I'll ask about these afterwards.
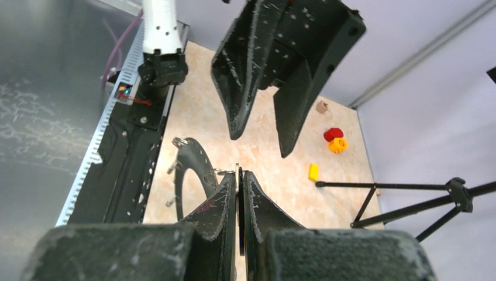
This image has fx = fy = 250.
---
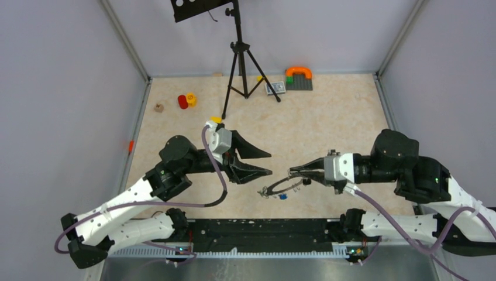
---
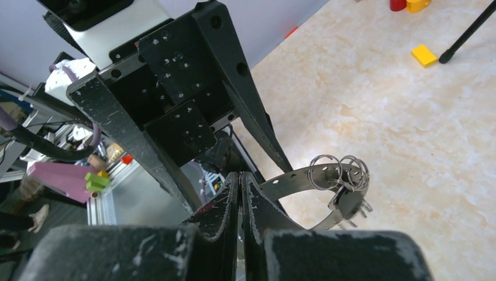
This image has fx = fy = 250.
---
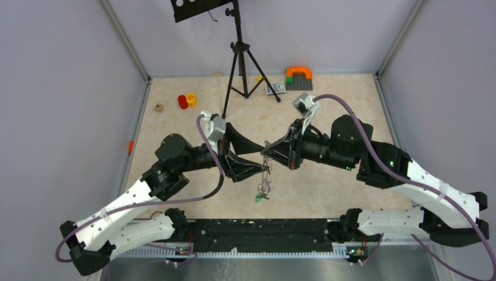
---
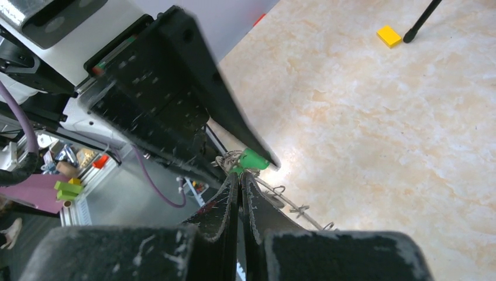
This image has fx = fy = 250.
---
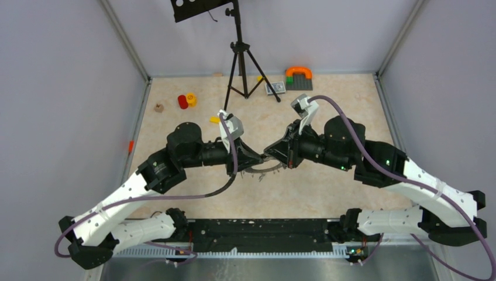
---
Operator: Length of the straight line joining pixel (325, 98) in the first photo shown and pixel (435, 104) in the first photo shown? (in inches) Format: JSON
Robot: {"answer_in": 13.7}
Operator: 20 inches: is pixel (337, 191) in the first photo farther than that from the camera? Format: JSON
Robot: {"answer": true}
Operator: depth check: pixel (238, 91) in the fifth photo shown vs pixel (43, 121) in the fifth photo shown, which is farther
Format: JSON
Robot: {"answer": "pixel (238, 91) in the fifth photo shown"}
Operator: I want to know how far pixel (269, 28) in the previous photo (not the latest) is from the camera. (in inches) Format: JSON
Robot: {"answer_in": 28.0}
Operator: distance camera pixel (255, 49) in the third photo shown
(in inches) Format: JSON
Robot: {"answer_in": 31.8}
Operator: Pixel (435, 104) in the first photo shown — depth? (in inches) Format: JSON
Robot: {"answer_in": 30.6}
